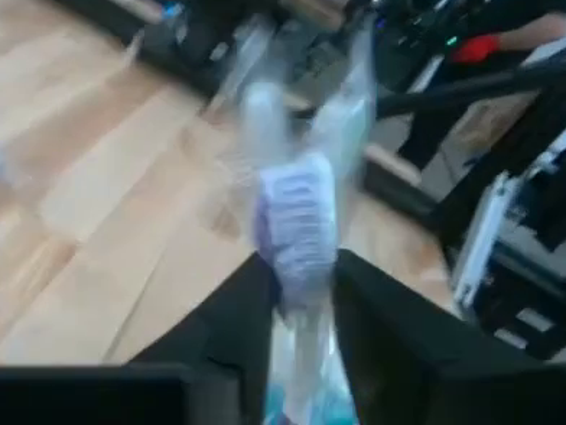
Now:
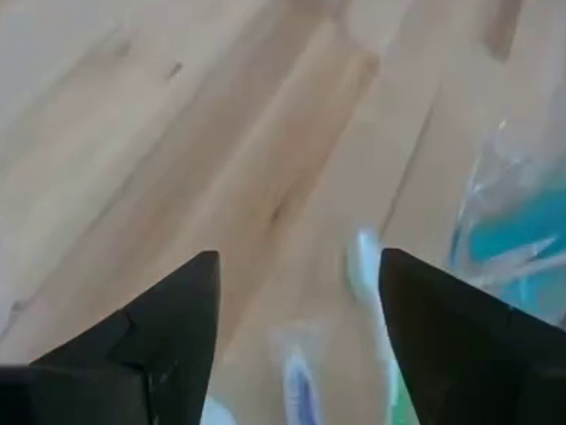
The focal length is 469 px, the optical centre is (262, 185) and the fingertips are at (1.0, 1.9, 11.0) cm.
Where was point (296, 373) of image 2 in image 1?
out of view
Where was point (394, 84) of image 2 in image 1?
[95, 268]
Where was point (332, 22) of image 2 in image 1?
[22, 210]
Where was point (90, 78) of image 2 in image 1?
out of view
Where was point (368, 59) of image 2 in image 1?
[64, 246]
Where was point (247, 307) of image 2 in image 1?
out of view
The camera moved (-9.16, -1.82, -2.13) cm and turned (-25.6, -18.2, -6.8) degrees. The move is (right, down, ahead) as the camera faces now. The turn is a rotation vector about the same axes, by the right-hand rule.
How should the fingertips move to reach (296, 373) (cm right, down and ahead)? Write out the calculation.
Match in image 1: out of view, so can't triangulate
Estimated depth ≈ 20.7 cm
Right of the camera = (x - centre x) · depth / focal length = (296 - 262) · 20.7 / 469 = 1.5 cm
Down from the camera = (y - centre y) · depth / focal length = (373 - 185) · 20.7 / 469 = 8.3 cm
From the fingertips = (right, down, depth) - fingertips = (1.5, 8.3, 20.7) - (1.0, 1.9, 11.0) = (0.5, 6.4, 9.7) cm
Between the fingers? no
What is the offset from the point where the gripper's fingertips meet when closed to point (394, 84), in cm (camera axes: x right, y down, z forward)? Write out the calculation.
Match in image 1: (95, 268)
Lens distortion: small
Corrected for the turn = (95, 268) rotated by (25.6, 18.2, 6.8) degrees = (254, 43)
Parallax in x = 254 - 394 = -140 px
Pixels from centre = 254 - 262 = -8 px
Depth = (focal length · move right - pixels from centre · move ahead) / parallax = (469 · (-9.16) - (-8) · (-2.13)) / (-140) = (-4296.04 - 17.04) / (-140) = -4313.08 / (-140) = 30.8 cm
Right of the camera = (x - centre x) · depth / focal length = (394 - 262) · 30.8 / 469 = 8.7 cm
Down from the camera = (y - centre y) · depth / focal length = (84 - 185) · 30.8 / 469 = -6.6 cm
From the fingertips = (right, down, depth) - fingertips = (8.7, -6.6, 30.8) - (1.0, 1.9, 11.0) = (7.7, -8.5, 19.8) cm
Between the fingers? no
